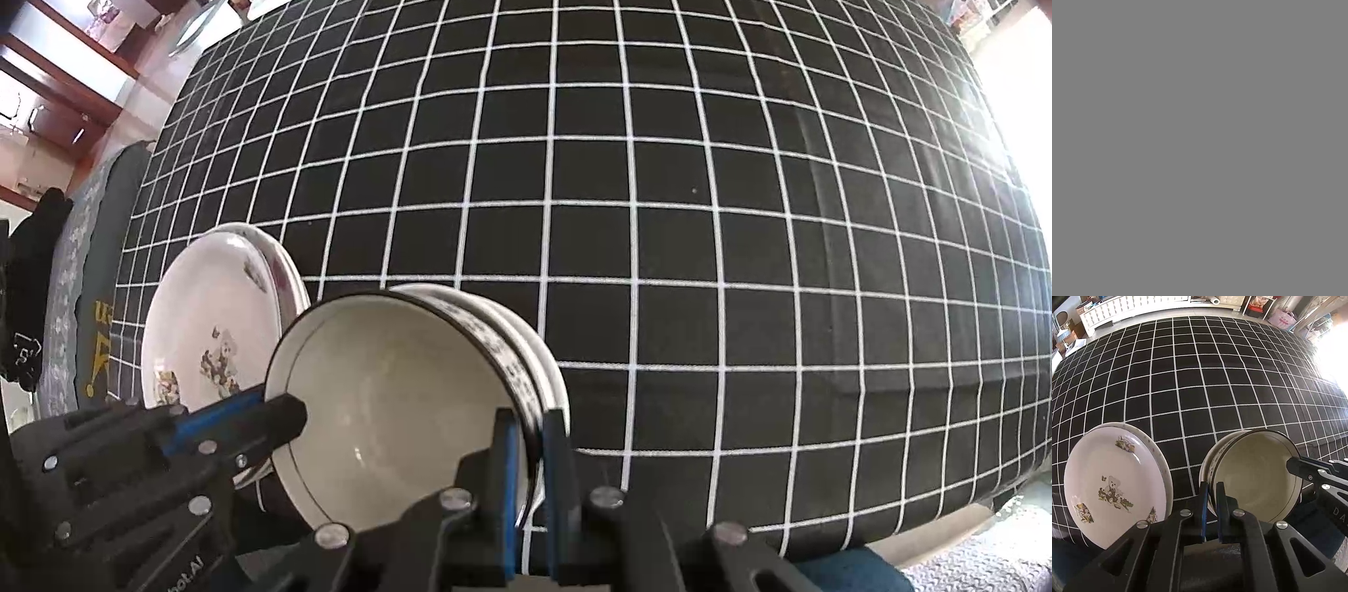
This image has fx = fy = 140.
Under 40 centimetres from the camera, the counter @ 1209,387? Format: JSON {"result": true}
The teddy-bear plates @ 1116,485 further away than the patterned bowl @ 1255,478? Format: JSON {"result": true}
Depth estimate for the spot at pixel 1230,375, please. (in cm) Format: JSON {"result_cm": 26.2}
